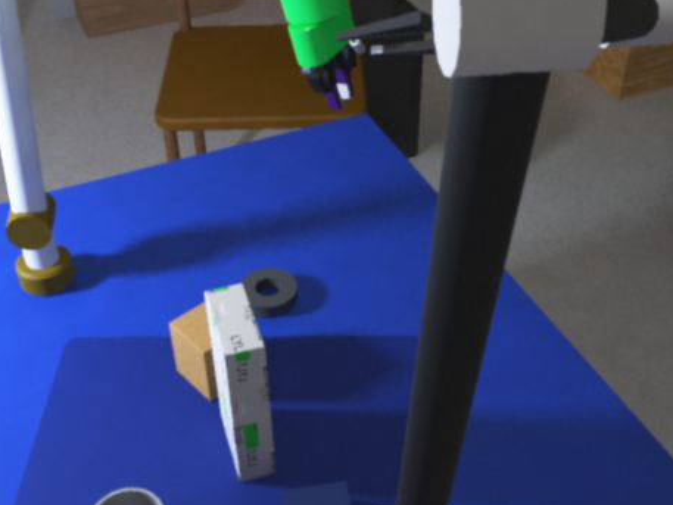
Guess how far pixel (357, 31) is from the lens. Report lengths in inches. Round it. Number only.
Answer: 34
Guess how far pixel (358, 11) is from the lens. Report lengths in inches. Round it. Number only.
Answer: 100
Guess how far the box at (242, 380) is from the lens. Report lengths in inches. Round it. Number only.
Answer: 33
